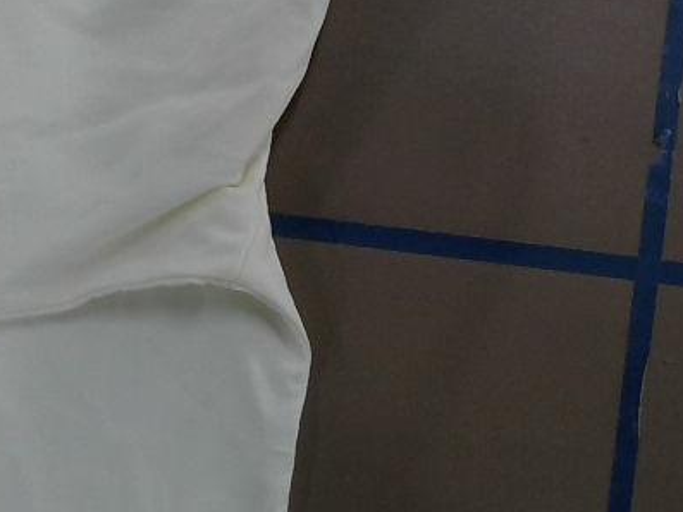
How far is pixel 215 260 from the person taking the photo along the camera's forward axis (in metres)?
0.320

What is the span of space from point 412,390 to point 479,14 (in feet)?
0.533

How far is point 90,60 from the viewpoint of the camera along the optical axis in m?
0.346

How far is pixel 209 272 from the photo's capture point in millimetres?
320

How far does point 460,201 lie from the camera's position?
1.092 ft

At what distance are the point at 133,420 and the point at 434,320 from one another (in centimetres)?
13.0

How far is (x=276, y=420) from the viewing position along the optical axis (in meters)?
0.333

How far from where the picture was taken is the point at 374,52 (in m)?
0.337

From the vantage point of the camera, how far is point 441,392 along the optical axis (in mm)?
333

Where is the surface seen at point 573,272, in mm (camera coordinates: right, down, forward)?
(98, 7, 329)

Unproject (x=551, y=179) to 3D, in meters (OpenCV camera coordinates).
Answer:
(0.089, -0.032, 0.330)

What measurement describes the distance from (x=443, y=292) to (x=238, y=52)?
0.134 meters

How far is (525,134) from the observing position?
1.086 feet

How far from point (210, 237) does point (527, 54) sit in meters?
0.153

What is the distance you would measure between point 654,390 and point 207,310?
0.622ft

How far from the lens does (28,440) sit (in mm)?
340

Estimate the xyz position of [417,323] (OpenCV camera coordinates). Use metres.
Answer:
(0.032, 0.029, 0.334)

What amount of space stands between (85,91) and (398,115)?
132 mm
